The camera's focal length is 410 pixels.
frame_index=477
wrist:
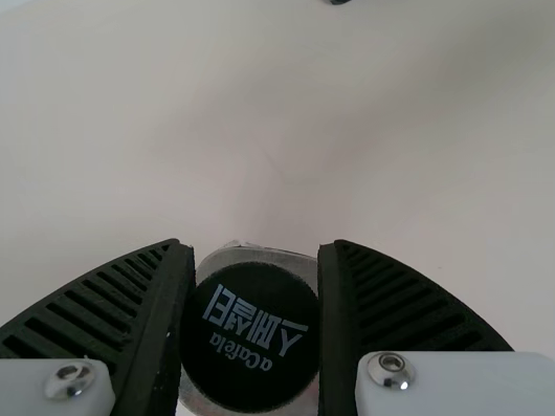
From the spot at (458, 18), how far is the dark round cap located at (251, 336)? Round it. 36 cm.
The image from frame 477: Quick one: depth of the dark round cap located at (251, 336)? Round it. 11 cm.
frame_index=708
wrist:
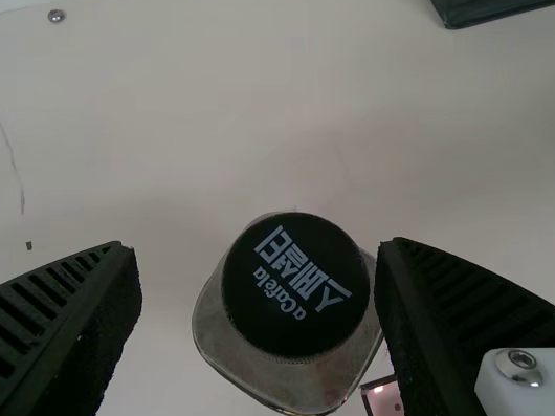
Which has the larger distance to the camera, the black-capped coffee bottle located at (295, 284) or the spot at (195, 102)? The spot at (195, 102).
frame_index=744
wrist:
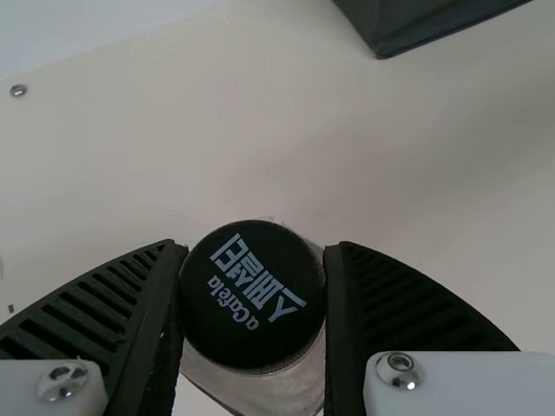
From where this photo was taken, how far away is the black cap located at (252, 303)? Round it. 11 cm.
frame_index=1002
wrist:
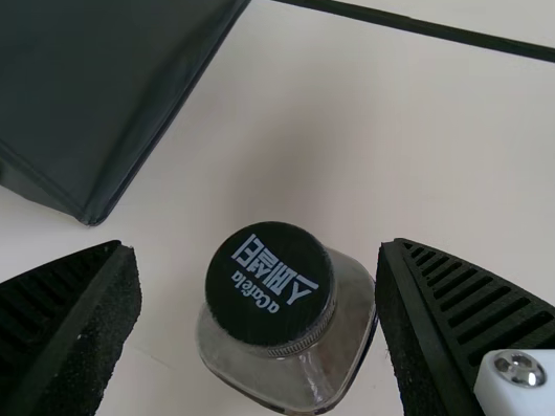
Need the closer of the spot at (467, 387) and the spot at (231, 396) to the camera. The spot at (467, 387).
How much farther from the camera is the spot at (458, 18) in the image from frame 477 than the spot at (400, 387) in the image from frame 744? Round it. 29 cm.
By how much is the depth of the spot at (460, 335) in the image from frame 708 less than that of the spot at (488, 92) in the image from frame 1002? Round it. 25 cm.
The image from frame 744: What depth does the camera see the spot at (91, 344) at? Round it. 8 cm.
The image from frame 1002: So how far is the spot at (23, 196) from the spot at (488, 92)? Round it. 39 cm.
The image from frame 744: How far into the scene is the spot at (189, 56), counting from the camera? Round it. 39 cm.
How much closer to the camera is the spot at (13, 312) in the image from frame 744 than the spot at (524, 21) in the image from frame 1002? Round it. 7 cm.
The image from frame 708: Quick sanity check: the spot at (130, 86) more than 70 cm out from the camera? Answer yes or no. No.
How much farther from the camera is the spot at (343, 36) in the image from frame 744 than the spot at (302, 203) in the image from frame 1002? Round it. 9 cm.
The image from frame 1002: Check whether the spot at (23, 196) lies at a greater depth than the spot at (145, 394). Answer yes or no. Yes.
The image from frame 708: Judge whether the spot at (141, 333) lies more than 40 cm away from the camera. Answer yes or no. No.
